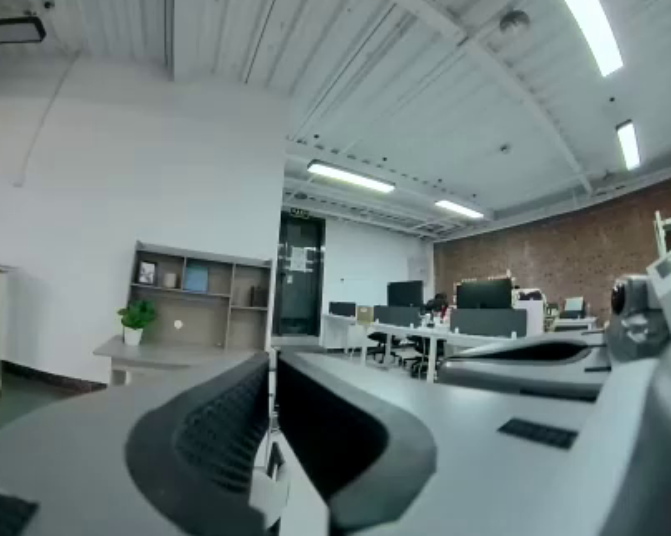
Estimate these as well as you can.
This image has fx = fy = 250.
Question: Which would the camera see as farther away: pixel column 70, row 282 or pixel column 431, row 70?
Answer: The more distant is pixel column 431, row 70.

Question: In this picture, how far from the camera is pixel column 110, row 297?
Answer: I'd say 106 cm.

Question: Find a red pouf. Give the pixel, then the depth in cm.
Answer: No red pouf in view, so I can't say.

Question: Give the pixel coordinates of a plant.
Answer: column 137, row 321

